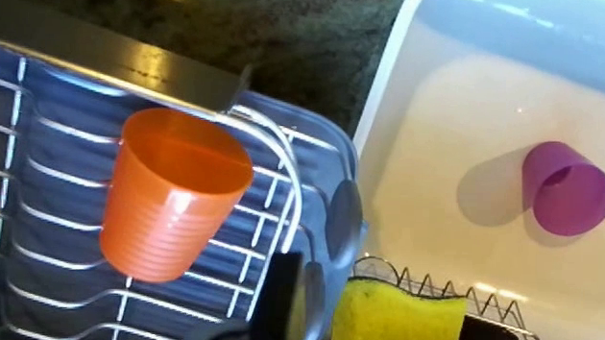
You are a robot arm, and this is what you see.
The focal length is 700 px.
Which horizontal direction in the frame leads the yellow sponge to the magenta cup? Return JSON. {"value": "right"}
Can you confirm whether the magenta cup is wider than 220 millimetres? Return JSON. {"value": false}
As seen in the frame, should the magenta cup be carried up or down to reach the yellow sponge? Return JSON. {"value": "down"}
